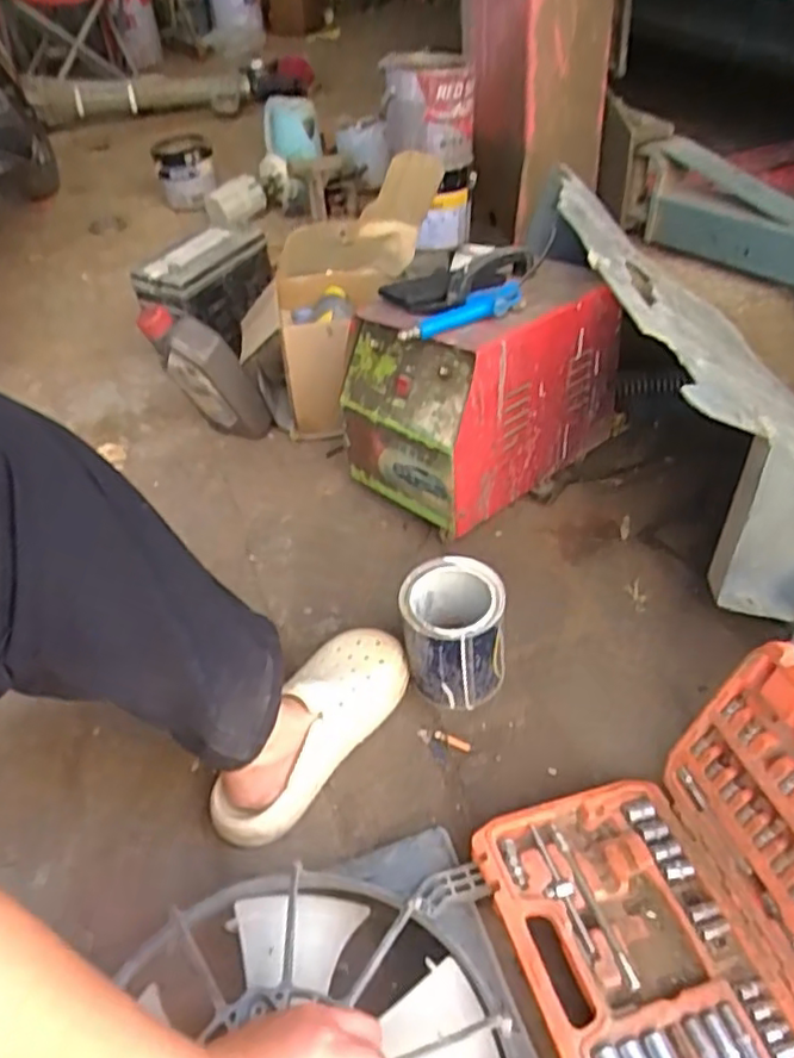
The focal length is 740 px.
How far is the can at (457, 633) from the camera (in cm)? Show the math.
Edges: (453, 555), (454, 710)
Real size parallel to the image plane: about 16.7 cm
Apparent size = sqrt((454 - 453)^2 + (710 - 555)^2) = 155 px
Depth = focal length * real size / apparent size = 740 * 16.7 / 155 = 79.7 cm
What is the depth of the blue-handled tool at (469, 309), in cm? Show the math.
Edges: (398, 335), (522, 293)
Real size parallel to the image plane: about 15.5 cm
Apparent size = sqrt((522 - 398)^2 + (335 - 293)^2) = 131 px
Depth = focal length * real size / apparent size = 740 * 15.5 / 131 = 87.6 cm
